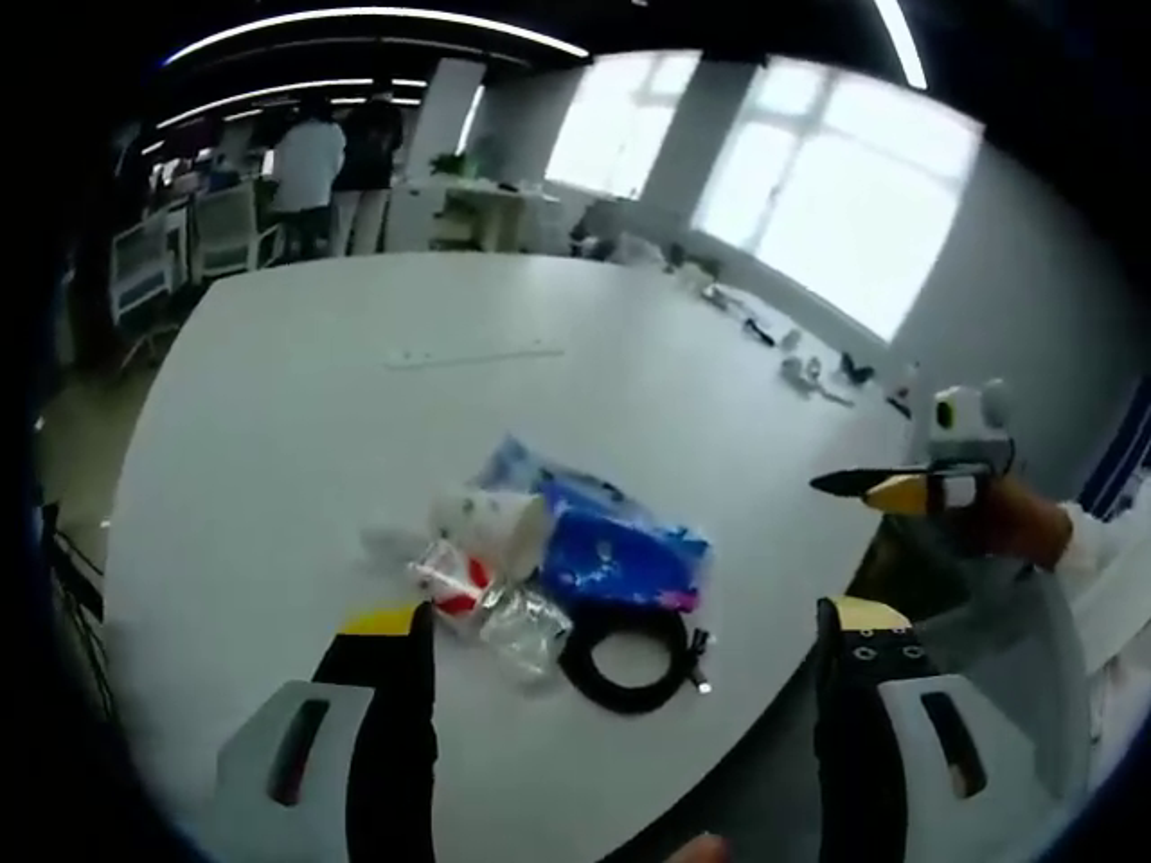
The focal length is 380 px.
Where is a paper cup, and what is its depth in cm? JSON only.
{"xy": [500, 529], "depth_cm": 26.0}
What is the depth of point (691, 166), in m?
2.390
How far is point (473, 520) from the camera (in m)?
0.263
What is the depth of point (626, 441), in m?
0.504
